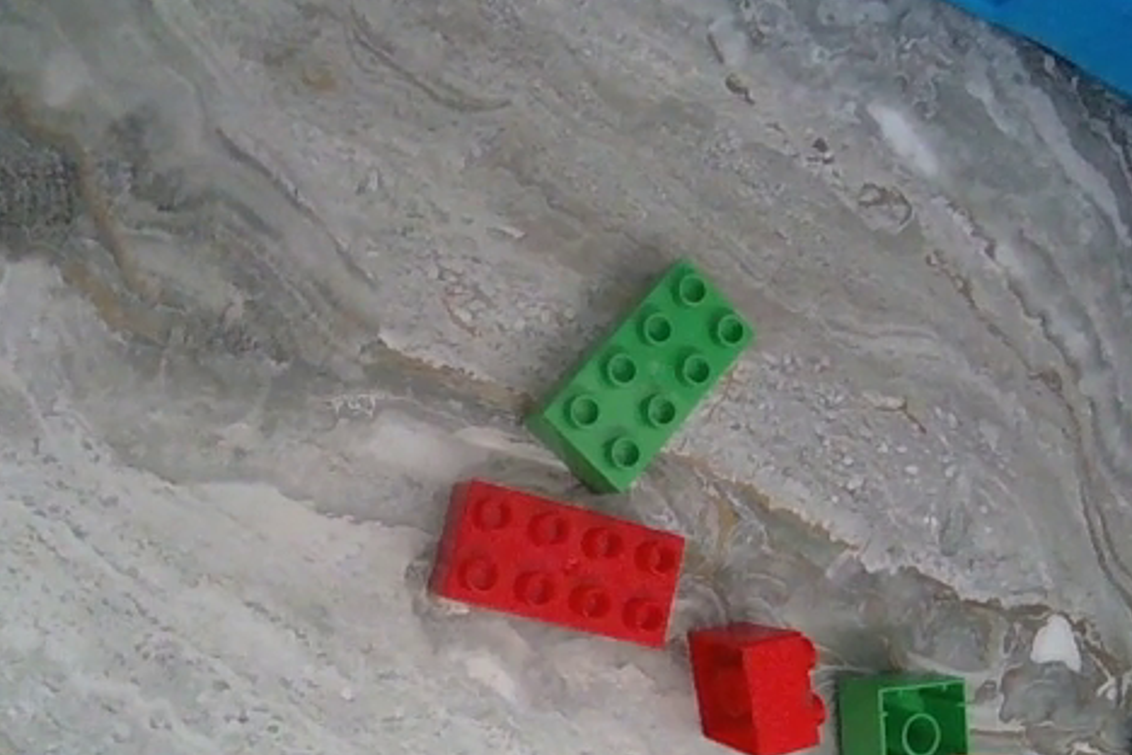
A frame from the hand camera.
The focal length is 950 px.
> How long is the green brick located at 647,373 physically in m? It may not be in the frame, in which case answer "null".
0.066
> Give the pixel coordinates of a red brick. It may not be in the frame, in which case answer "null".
559,562
